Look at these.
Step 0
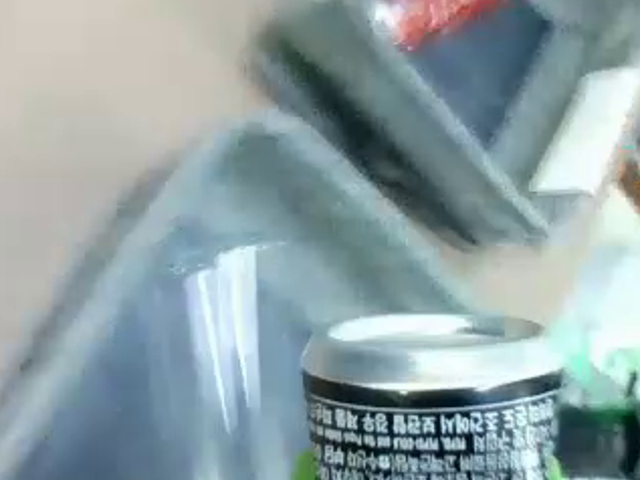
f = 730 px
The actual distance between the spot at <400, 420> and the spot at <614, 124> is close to 18 inches.
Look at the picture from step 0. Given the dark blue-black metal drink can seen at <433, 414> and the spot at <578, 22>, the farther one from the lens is the spot at <578, 22>.
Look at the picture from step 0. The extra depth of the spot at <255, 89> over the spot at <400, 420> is 14 inches.
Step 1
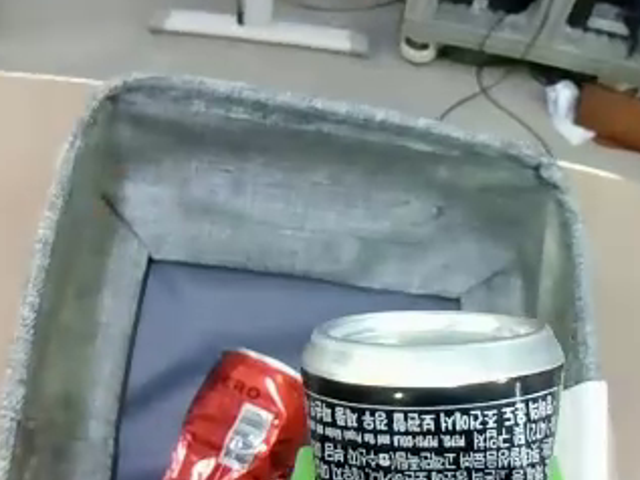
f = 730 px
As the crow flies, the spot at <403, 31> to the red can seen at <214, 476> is 53 inches.
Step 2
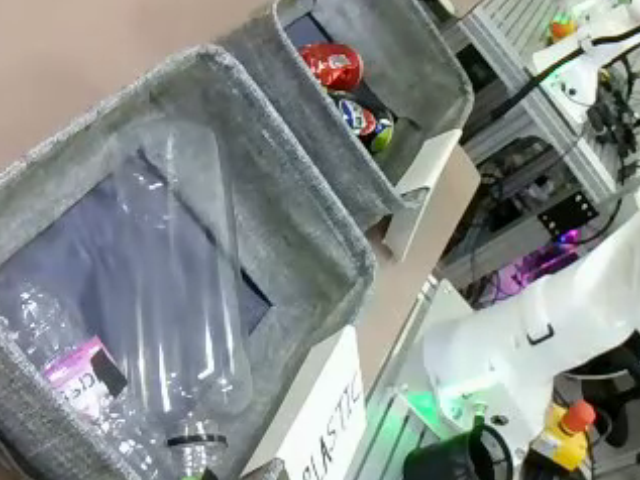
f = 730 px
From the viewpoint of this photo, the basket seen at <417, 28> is 32 inches away.
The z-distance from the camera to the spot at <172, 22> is 26 inches.
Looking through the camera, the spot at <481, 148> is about 76 inches away.
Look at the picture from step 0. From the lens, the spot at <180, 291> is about 16 inches away.
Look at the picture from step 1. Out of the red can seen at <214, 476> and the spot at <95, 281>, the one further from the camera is the spot at <95, 281>.
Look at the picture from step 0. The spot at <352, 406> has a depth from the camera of 5 inches.
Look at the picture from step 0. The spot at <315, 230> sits 16 inches from the camera.
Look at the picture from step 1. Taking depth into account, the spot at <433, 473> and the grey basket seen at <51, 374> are 8 inches apart.
